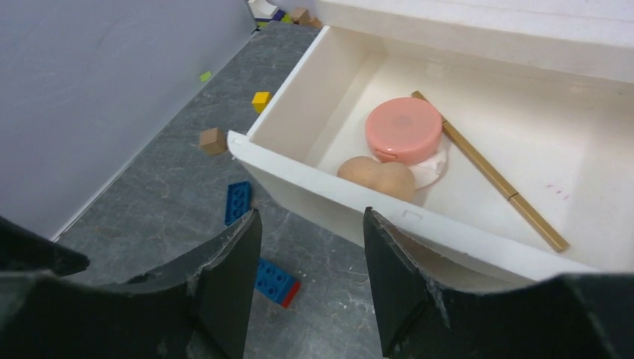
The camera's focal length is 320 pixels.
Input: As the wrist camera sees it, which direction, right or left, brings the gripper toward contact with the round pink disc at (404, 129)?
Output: right
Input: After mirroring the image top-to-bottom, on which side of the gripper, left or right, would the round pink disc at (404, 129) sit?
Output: right
